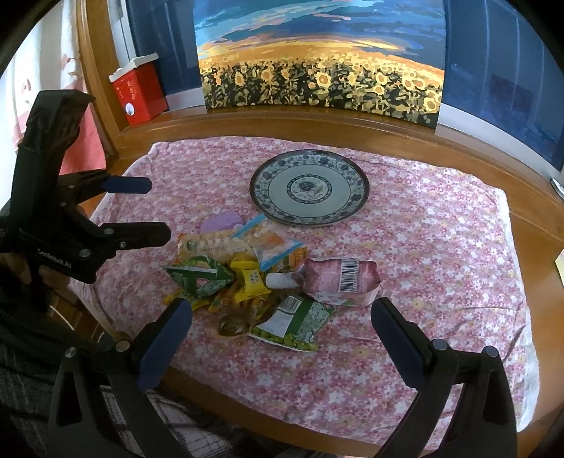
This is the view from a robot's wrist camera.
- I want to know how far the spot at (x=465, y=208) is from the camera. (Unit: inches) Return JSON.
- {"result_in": 10.4}
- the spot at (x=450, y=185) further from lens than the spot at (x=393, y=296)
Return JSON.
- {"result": true}
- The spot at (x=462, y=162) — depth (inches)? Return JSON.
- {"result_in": 10.6}
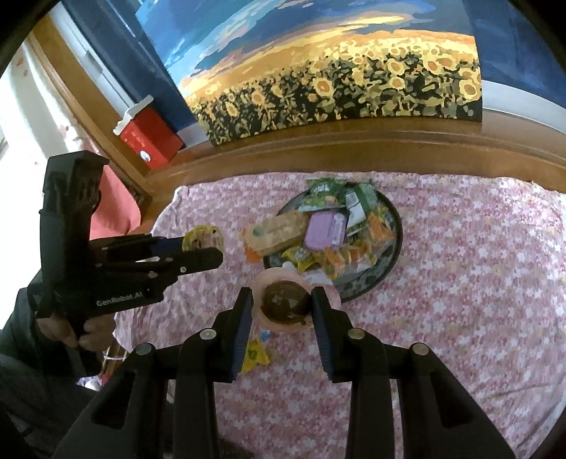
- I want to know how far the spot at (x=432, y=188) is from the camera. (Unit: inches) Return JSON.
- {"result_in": 8.7}
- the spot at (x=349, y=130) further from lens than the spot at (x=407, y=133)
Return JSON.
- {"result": true}
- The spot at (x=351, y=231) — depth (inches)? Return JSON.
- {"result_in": 9.8}
